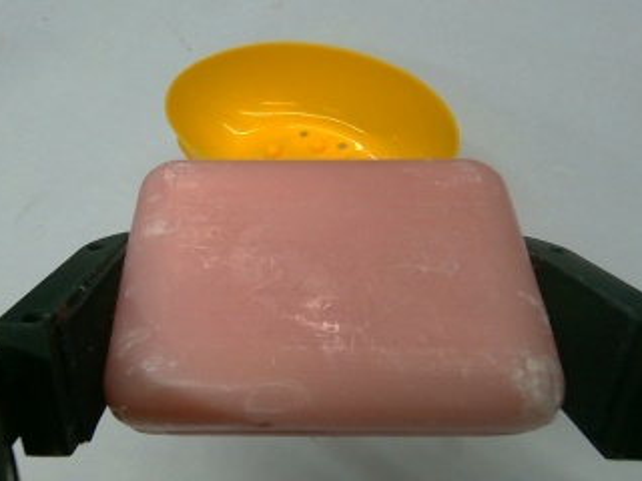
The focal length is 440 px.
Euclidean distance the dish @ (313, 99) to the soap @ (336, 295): 15.3 centimeters
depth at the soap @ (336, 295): 7.1 centimeters
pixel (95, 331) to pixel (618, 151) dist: 23.1 centimeters
